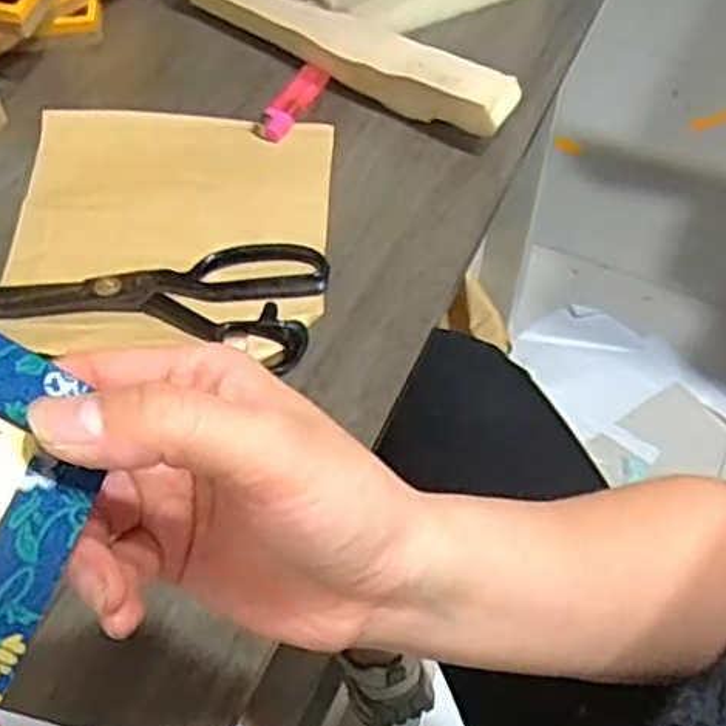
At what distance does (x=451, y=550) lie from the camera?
26.3 centimetres

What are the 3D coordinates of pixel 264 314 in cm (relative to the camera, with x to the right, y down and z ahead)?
(-5.9, -2.7, 53.1)

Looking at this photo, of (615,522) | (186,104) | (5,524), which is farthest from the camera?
(186,104)

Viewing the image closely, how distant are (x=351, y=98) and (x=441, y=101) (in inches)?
3.40

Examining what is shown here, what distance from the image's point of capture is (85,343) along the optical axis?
1.723 feet

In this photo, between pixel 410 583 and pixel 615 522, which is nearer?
pixel 410 583

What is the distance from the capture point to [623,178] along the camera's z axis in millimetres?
1698

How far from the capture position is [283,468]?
0.726ft

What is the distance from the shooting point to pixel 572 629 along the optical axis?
1.021 feet

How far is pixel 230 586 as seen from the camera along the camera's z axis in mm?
265

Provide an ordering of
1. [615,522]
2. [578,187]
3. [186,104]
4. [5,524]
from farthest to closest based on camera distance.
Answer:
1. [578,187]
2. [186,104]
3. [615,522]
4. [5,524]

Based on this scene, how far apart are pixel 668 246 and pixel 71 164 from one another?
3.896 feet

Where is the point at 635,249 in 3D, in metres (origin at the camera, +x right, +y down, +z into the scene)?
(0.470, -0.190, 1.550)

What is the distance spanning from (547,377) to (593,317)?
15.5 cm

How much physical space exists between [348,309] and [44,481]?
0.349m

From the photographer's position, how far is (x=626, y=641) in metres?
0.330

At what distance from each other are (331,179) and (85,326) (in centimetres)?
19.7

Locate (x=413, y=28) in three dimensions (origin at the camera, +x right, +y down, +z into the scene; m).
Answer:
(0.038, -0.253, 0.703)

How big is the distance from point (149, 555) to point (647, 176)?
5.275ft

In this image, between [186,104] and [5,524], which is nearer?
[5,524]

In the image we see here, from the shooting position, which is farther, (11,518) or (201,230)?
(201,230)

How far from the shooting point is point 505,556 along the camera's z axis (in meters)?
0.284

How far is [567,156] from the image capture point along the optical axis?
170.0 cm
